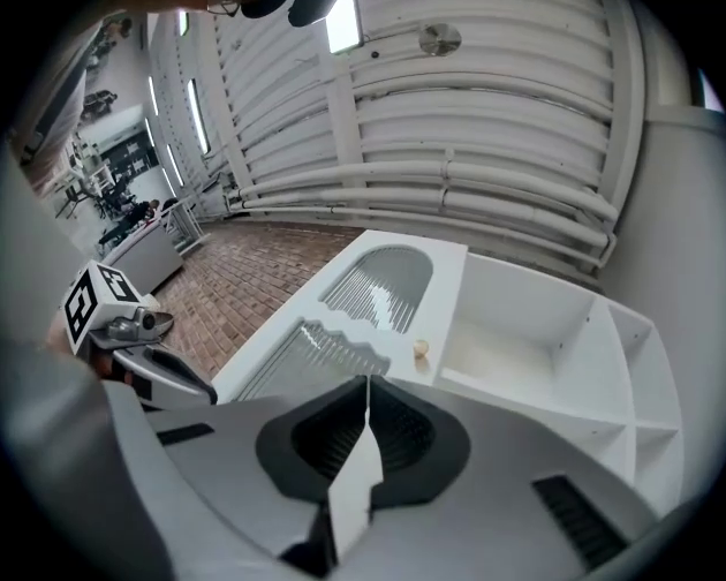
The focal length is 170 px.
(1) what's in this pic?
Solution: A fisheye view from a gripper facing a white cabinet with ribbed door panels and open compartments, in a room with white pipes and a brick surface.
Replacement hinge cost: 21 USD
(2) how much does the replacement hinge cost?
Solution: The replacement hinge costs 21 USD.
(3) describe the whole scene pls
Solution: A grey gripper with dark padded jaws is in the foreground, in front of a white cabinet with ribbed panels and open shelves. A second device with a black-and-white marker cube is on the left. Behind them are a reddish brick surface, white pipes and ridged white panelling, with desks and bright light strips farther off.
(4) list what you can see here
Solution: A grey gripper, a white cabinet with a ribbed clear door panel, a cube with black-and-white markers, a brick surface, and white pipes.
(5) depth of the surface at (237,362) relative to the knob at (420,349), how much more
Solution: Approximately 0.036 meters.
